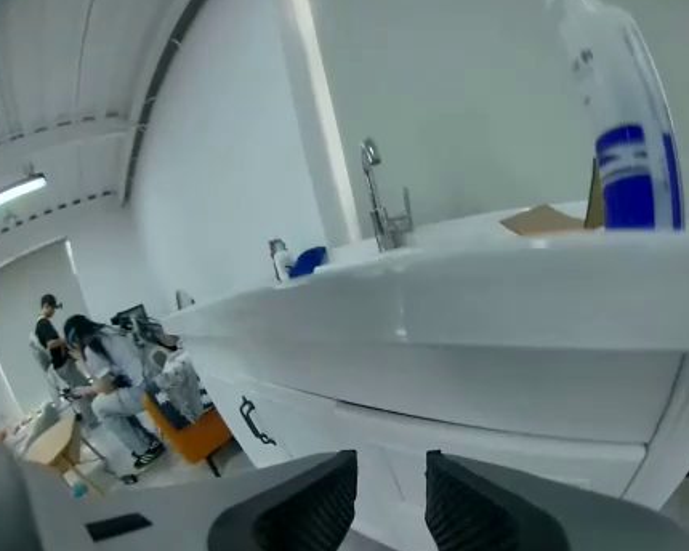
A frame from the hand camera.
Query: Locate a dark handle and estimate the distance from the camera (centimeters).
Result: [255, 422], 47.1 centimeters
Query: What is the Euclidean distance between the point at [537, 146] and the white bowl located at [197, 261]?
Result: not visible
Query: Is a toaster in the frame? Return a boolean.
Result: false
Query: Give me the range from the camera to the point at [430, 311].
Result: 11.5 centimeters
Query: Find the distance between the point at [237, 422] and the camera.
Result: 58.8 centimeters
